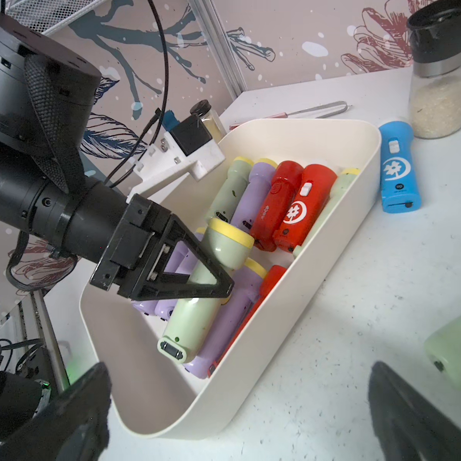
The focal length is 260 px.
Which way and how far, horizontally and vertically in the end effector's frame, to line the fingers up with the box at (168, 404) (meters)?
Move 0.070 meters to the left and 0.168 meters down.
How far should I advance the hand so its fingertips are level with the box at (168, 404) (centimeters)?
About 9.1 centimeters.
